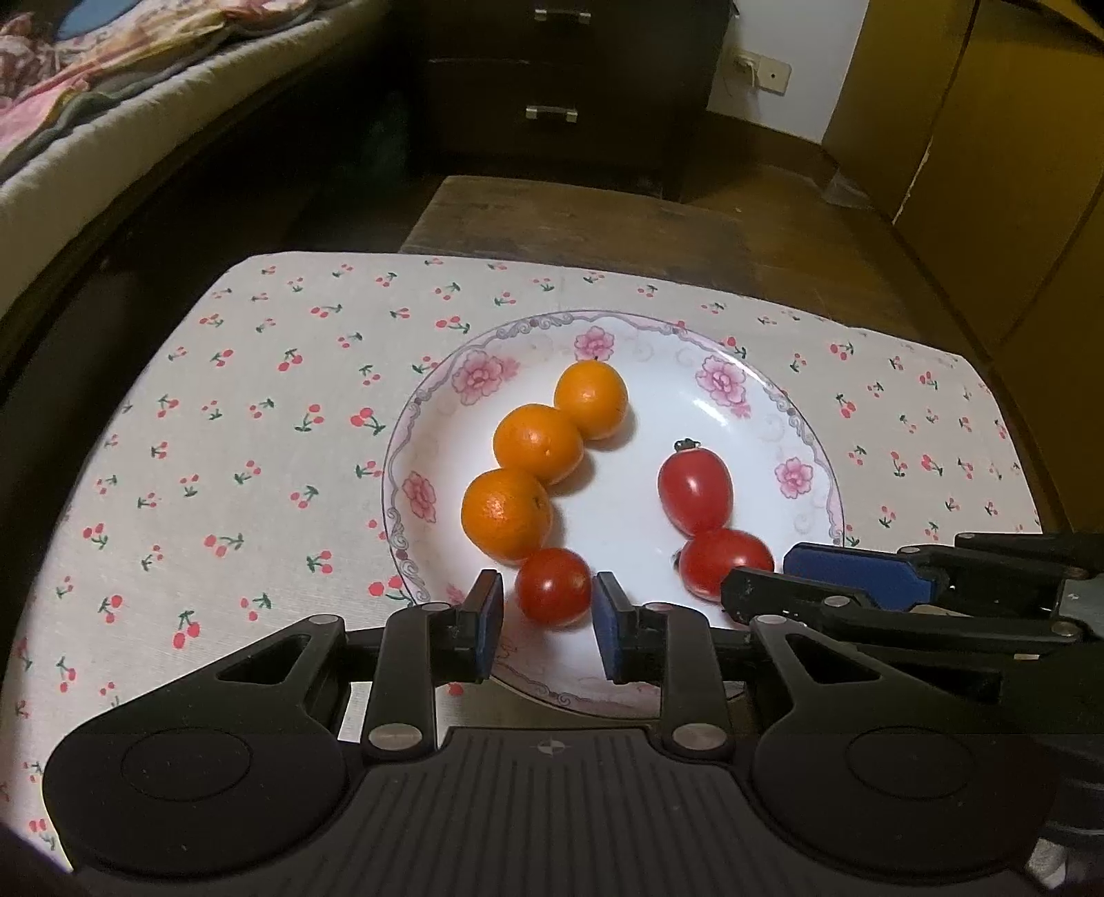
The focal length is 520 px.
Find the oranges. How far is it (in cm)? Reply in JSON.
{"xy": [539, 444], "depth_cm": 19.9}
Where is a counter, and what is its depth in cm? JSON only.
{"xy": [586, 291], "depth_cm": 29.7}
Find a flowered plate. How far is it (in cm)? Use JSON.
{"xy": [815, 442], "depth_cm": 21.3}
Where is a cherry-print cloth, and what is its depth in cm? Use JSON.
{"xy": [242, 442], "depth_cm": 22.2}
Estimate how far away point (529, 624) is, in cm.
17.8
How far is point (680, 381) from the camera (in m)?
0.250
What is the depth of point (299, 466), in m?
0.220
